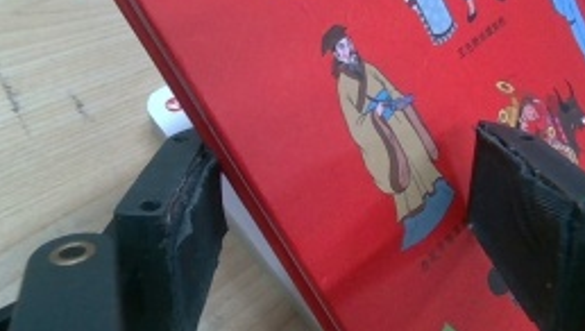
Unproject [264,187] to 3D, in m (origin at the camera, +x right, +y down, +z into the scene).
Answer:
(-0.004, 0.003, 0.078)

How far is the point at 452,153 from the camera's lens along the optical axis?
0.314 ft

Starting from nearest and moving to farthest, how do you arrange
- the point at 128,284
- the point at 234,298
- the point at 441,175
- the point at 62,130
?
the point at 128,284 < the point at 441,175 < the point at 234,298 < the point at 62,130

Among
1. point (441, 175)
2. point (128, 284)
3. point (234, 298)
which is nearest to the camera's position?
point (128, 284)

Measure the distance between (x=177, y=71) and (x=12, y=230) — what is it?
0.413 feet

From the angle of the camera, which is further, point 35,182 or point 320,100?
point 35,182

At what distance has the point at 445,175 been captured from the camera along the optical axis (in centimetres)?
9.5

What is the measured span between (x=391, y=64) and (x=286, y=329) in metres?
0.105

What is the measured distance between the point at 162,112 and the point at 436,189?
12.3 cm

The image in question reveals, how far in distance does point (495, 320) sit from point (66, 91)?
176 millimetres

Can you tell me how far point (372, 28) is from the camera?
0.287 feet

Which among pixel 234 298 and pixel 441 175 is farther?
pixel 234 298

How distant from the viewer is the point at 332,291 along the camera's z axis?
83mm

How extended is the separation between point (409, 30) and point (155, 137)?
12.8cm

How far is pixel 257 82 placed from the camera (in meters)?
0.078

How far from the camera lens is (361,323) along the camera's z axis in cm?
8.5

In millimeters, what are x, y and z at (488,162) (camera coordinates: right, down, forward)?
(35, -1, 86)

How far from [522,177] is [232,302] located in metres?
0.113

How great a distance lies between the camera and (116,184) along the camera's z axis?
0.593 ft

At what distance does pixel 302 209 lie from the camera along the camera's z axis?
81mm

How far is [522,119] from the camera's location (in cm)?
10.7

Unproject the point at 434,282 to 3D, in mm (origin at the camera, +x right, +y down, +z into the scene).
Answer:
(26, 21, 92)

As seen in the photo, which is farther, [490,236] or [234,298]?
[234,298]
